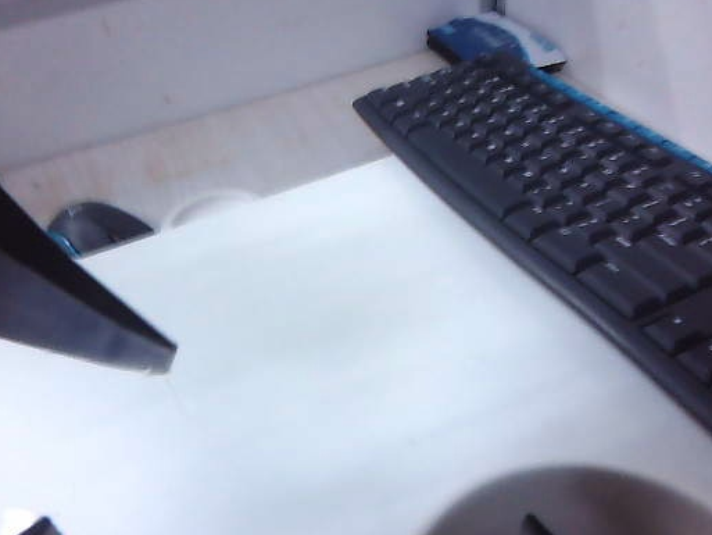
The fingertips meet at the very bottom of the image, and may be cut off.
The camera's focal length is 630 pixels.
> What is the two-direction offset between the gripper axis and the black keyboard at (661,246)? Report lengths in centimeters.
right 16, then down 7
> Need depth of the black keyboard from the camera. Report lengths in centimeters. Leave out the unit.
33
